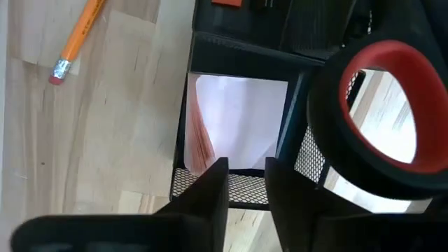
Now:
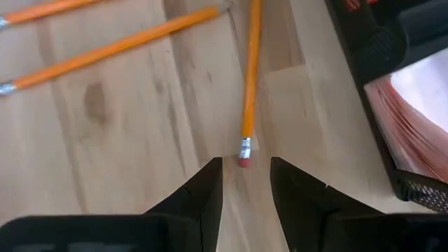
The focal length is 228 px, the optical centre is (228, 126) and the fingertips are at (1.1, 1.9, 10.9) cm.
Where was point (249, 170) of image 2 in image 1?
[61, 89]
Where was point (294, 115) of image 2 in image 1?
[124, 64]
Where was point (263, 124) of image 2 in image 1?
[91, 56]
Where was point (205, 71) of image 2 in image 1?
out of view
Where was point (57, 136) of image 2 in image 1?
out of view
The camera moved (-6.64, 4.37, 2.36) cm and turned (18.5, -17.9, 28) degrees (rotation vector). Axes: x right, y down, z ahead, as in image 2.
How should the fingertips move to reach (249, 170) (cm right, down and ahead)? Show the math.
Same point in image 1: (61, 89)
Lens distortion: small
Corrected for the turn = (61, 89) rotated by (-18.5, 17.9, -28) degrees = (164, 219)
Shift in x = 164 - 249 = -85 px
Pixels from centre = 164 - 228 = -64 px
Depth = (focal length * move right - pixels from centre * move ahead) / shift = (228 * (-6.64) - (-64) * 2.36) / (-85) = (-1513.92 - (-151.04)) / (-85) = -1362.88 / (-85) = 16.0 cm
Right of the camera = (x - centre x) * depth / focal length = (249 - 228) * 16.0 / 228 = 1.5 cm
Down from the camera = (y - centre y) * depth / focal length = (170 - 126) * 16.0 / 228 = 3.1 cm
From the fingertips = (right, down, depth) - fingertips = (1.5, 3.1, 16.0) - (1.1, 1.9, 10.9) = (0.4, 1.2, 5.1) cm
Is that point where the fingertips would close? no
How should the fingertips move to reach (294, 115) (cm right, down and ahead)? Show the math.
Same point in image 1: (124, 64)
Lens distortion: small
Corrected for the turn = (124, 64) rotated by (-18.5, 17.9, -28) degrees = (202, 173)
Shift in x = 202 - 294 = -92 px
Pixels from centre = 202 - 228 = -26 px
Depth = (focal length * move right - pixels from centre * move ahead) / shift = (228 * (-6.64) - (-26) * 2.36) / (-92) = (-1513.92 - (-61.36)) / (-92) = -1452.56 / (-92) = 15.8 cm
Right of the camera = (x - centre x) * depth / focal length = (294 - 228) * 15.8 / 228 = 4.6 cm
Down from the camera = (y - centre y) * depth / focal length = (115 - 126) * 15.8 / 228 = -0.8 cm
From the fingertips = (right, down, depth) - fingertips = (4.6, -0.8, 15.8) - (1.1, 1.9, 10.9) = (3.5, -2.7, 4.9) cm
Is that point where the fingertips would close? no
